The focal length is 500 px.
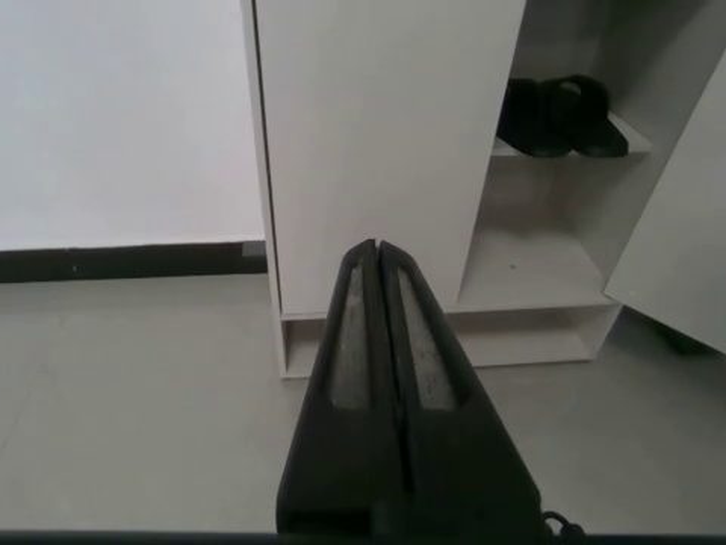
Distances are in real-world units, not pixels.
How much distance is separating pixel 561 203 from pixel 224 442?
0.628 metres

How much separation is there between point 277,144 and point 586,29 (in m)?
0.500

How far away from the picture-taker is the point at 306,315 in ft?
1.993

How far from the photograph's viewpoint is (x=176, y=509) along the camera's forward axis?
1.846ft

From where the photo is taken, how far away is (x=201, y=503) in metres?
0.571

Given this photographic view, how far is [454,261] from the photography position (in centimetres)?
59.7

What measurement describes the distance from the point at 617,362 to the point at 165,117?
759 millimetres

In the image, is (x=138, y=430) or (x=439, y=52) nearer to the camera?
(x=439, y=52)

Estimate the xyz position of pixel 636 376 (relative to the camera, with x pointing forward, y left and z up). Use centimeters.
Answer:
(75.0, -40.3, -15.4)

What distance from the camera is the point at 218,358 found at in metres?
0.729

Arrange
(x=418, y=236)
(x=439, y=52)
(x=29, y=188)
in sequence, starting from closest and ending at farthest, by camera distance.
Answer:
(x=439, y=52)
(x=418, y=236)
(x=29, y=188)

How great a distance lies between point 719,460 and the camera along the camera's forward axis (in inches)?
26.04

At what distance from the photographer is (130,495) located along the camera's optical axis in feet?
1.874

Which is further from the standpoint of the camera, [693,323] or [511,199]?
[511,199]

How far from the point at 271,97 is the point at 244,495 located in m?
0.450

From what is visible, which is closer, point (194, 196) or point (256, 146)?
point (256, 146)

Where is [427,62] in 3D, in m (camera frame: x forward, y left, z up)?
(0.438, -0.055, 0.184)

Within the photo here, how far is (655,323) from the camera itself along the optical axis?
83.8cm

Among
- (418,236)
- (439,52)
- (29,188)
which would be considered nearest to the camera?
(439,52)

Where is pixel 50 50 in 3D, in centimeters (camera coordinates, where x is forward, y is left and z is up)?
(61.7, 40.4, 28.6)

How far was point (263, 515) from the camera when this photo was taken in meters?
0.561

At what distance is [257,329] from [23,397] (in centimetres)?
33.9

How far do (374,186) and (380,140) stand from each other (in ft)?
0.168
